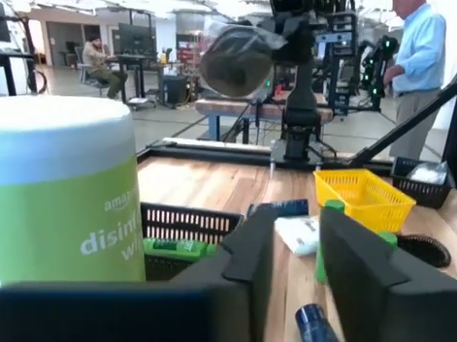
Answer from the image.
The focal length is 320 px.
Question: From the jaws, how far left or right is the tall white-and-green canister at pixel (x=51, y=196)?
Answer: 141 millimetres to the left

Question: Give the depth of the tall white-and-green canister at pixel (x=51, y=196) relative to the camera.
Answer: 185 millimetres

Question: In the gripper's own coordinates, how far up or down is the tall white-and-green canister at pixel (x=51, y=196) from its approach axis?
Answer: 22 millimetres down

